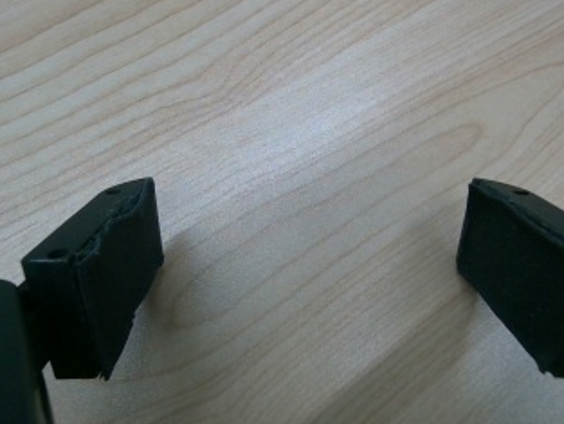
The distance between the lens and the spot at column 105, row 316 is 70 millimeters.
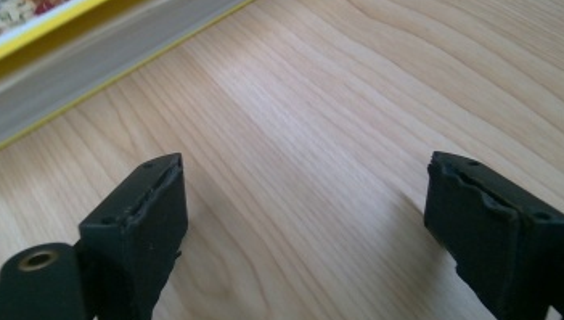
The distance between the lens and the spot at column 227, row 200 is 107 millimeters.
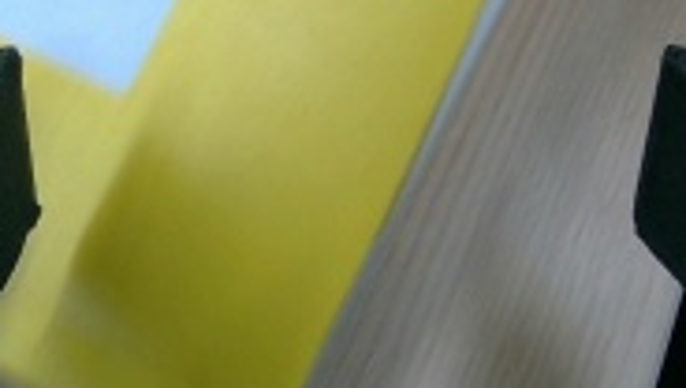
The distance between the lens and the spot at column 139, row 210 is 100 millimeters.
